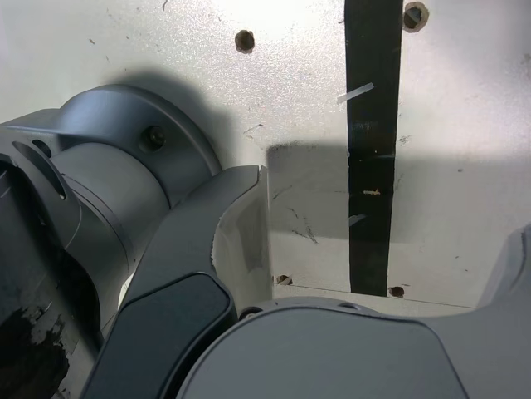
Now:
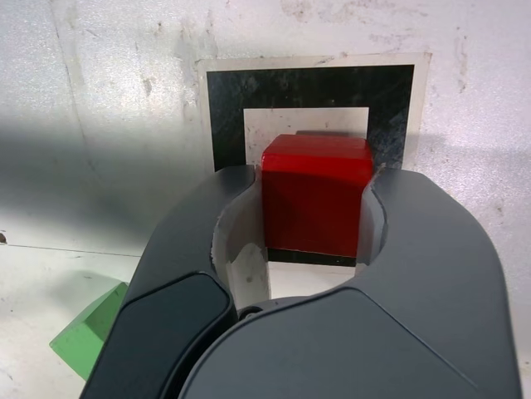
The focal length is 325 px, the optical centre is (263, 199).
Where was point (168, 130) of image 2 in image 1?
out of view
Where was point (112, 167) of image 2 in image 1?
out of view
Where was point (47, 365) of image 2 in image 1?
out of view
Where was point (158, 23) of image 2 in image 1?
out of view
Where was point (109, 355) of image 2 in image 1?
on the gripper
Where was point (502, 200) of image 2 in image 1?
out of view
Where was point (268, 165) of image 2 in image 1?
moved
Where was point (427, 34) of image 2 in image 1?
out of view
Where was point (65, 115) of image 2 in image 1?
out of view
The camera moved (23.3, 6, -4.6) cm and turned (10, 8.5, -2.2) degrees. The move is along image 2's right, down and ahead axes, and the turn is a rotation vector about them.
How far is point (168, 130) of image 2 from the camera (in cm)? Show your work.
In image 1: out of view, so can't triangulate
Estimated depth ~ 17.6 cm
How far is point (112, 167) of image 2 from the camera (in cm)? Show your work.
In image 1: out of view, so can't triangulate
Estimated depth ~ 19.1 cm
